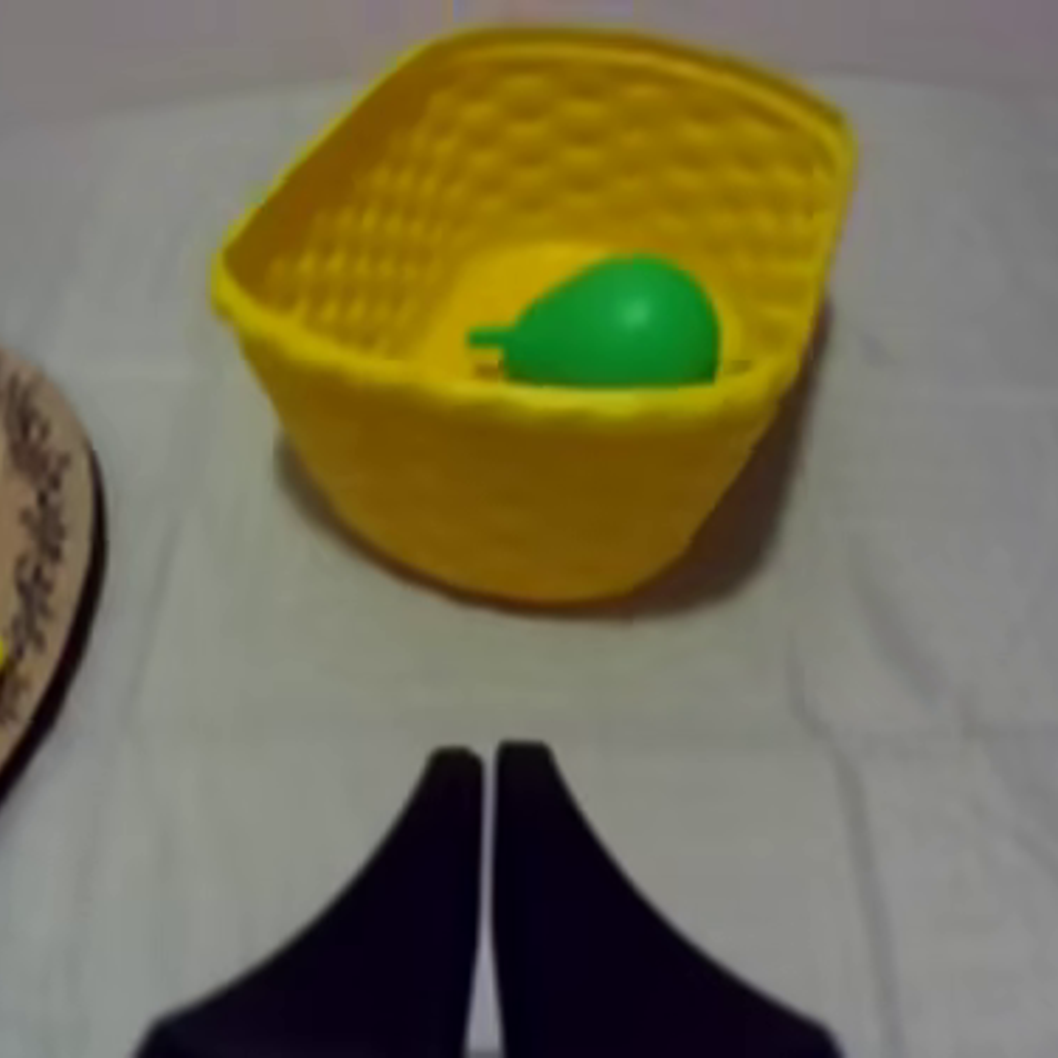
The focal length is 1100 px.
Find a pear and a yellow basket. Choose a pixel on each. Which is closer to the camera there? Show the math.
Pear: at (609, 319), depth ≈ 37.0 cm
Yellow basket: at (398, 462), depth ≈ 30.8 cm
Comparison: 30.8 < 37.0
Closer to the camera: yellow basket
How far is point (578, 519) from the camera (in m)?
0.311
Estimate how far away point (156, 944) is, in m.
0.287
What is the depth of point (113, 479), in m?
0.400
